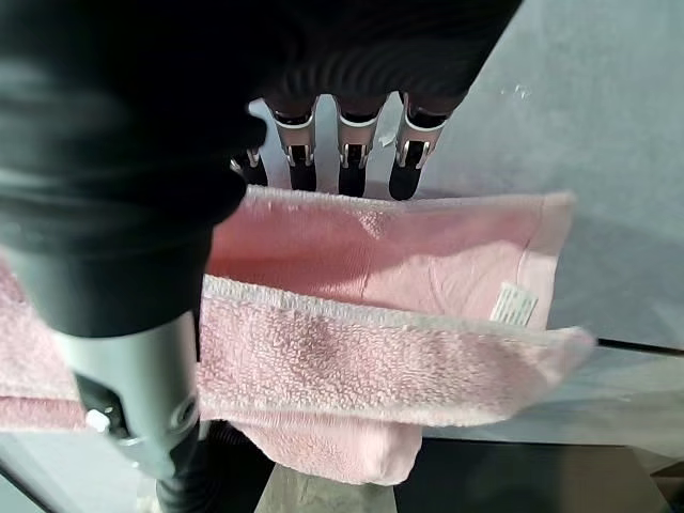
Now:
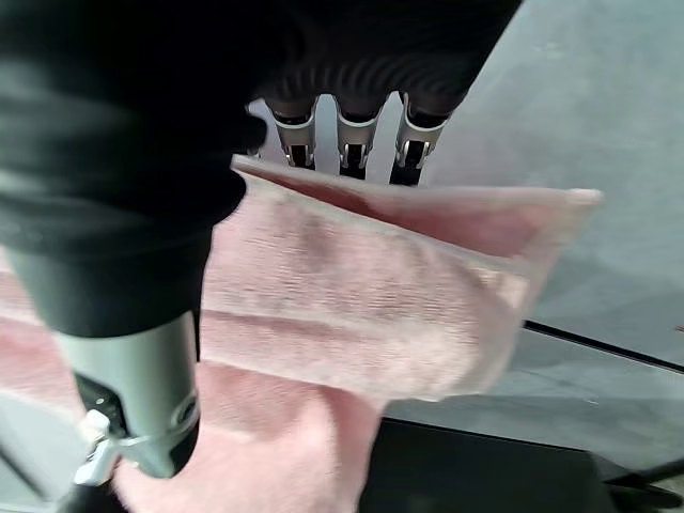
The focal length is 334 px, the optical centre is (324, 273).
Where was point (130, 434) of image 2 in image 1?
on the gripper
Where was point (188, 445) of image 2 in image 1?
on the gripper
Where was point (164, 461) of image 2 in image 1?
on the gripper
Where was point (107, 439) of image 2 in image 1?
on the gripper
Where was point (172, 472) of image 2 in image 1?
on the gripper
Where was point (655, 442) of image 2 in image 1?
out of view
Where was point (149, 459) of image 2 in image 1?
on the gripper
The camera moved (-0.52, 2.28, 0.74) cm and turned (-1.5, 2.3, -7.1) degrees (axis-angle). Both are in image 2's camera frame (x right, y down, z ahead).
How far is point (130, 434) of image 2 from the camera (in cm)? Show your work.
Same point in image 1: it moves with the camera, so can't triangulate
Estimated depth ≈ 7.9 cm
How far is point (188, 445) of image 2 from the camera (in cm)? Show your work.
Same point in image 1: it moves with the camera, so can't triangulate
Estimated depth ≈ 9.9 cm
